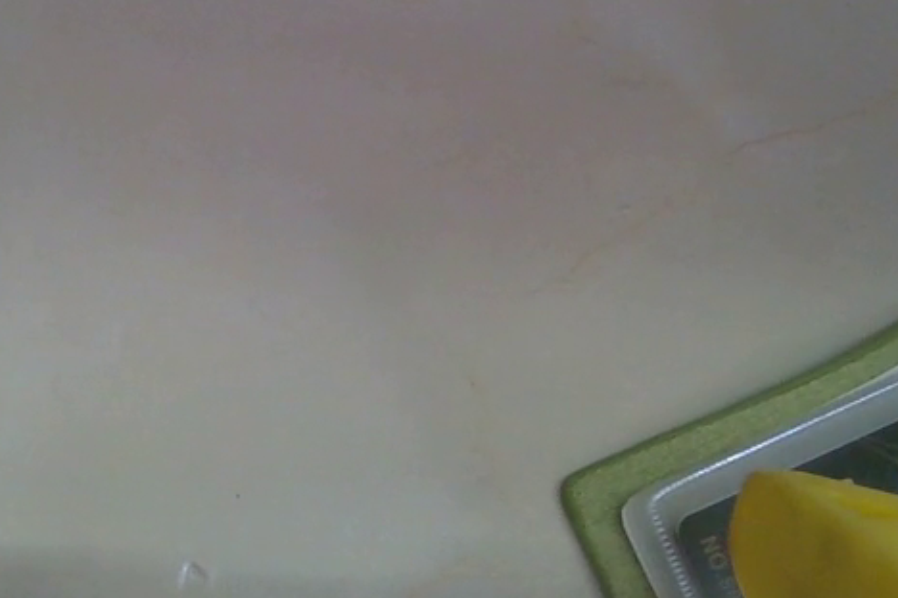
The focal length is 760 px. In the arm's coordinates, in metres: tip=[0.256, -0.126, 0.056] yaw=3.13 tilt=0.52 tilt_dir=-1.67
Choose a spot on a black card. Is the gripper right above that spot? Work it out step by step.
Black card: at (895, 451)
Where the gripper would land: (340, 443)
Gap right in the picture ≈ 0.097 m
Gap up in the picture ≈ -0.002 m
Picture right, in the arm's axes = (cos(yaw), sin(yaw)) = (cos(3.13), sin(3.13)) = (-1.000, 0.012)
Picture up, in the arm's axes = (-sin(yaw), cos(yaw)) = (-0.012, -1.000)
Move = gap right × picture right + gap up × picture up = 0.097 × (-1.000, 0.012) + (-0.002) × (-0.012, -1.000) = (-0.097, 0.003) m
Goal = tip + move = (0.256, -0.126) + (-0.097, 0.003) = (0.159, -0.123) m
Distance to move = √((-0.097)² + 0.003²) = 0.097 m
Lined up (within 0.02 m)? 0.097 ≥ 0.02, so no
